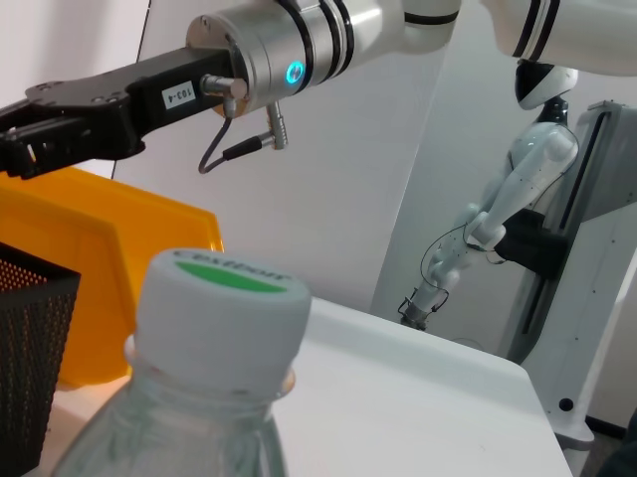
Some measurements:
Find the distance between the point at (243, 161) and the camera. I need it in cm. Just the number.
83.2
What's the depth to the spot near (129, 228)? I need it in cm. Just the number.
51.8
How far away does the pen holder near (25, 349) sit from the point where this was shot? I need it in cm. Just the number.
28.4
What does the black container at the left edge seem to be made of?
It seems to be made of metal mesh.
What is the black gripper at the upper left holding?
Nothing that can be seen
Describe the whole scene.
A clear bottle with a white cap stands close to the camera, near a white table with an orange-yellow bin and a black mesh container on the left. A white robot arm with a black gripper reaches across the top. Another white robot arm hangs from a grey and white stand in the background.
